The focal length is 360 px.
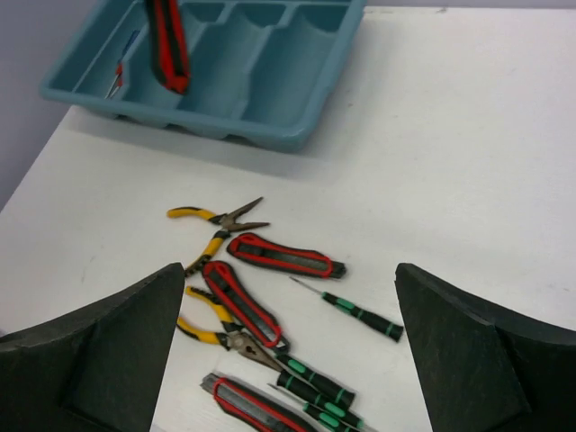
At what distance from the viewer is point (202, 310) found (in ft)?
1.49

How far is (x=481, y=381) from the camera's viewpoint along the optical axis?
0.271 ft

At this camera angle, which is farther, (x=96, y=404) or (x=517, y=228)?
(x=517, y=228)

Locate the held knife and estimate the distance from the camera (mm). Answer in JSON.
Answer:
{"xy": [168, 40], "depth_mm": 344}

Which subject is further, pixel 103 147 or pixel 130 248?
pixel 103 147

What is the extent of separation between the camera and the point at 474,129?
1.481 ft

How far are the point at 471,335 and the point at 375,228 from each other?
0.35 m

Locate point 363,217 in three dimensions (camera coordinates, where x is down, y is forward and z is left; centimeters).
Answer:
(-0.2, 44.5, -8.9)

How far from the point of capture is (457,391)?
94 millimetres

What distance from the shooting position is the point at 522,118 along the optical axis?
0.44 m

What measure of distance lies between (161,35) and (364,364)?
39.4cm

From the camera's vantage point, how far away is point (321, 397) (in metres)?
0.37

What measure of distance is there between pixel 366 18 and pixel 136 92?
0.41 m

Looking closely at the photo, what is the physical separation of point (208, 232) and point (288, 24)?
0.35 m

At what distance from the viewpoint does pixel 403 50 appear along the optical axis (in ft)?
1.75

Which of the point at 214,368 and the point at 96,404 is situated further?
the point at 214,368

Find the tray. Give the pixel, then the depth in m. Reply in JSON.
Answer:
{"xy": [226, 126], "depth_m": 0.449}

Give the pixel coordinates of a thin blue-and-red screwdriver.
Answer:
[121, 67]

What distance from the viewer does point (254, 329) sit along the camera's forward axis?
1.345ft

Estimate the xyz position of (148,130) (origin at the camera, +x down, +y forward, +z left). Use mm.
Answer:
(-154, 612, 249)
